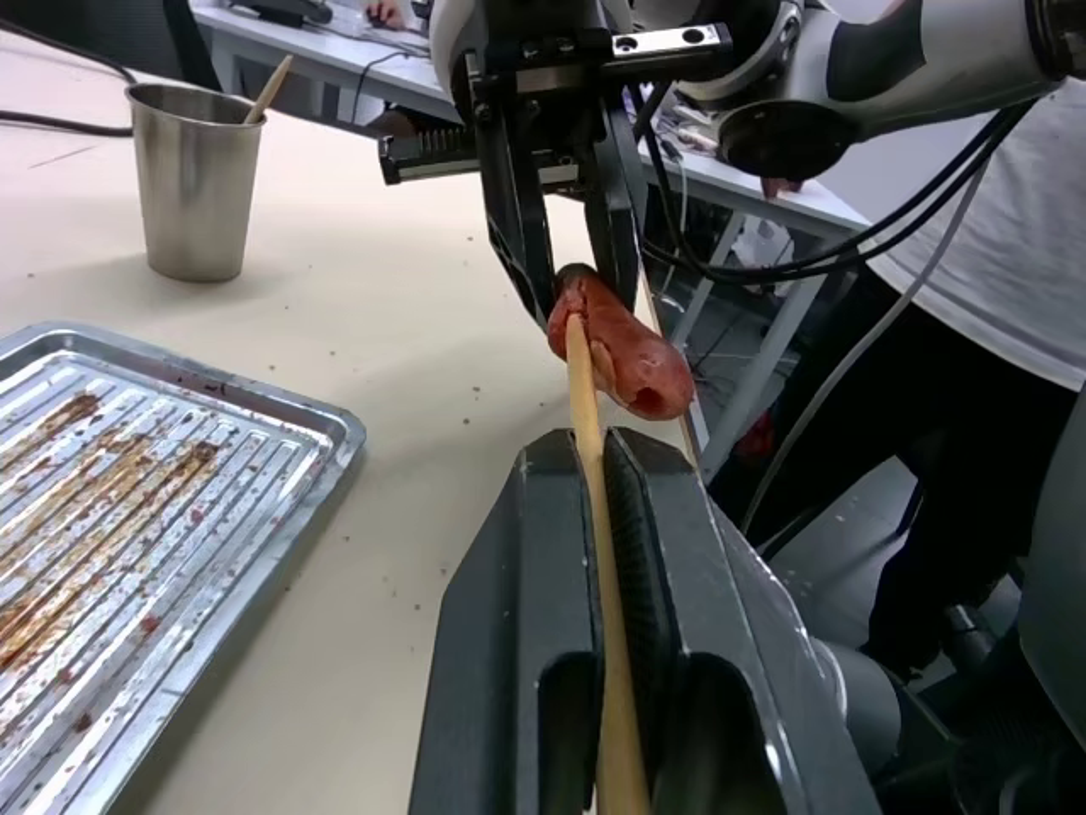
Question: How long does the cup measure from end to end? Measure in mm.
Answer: 97

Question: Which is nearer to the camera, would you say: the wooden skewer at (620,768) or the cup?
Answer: wooden skewer

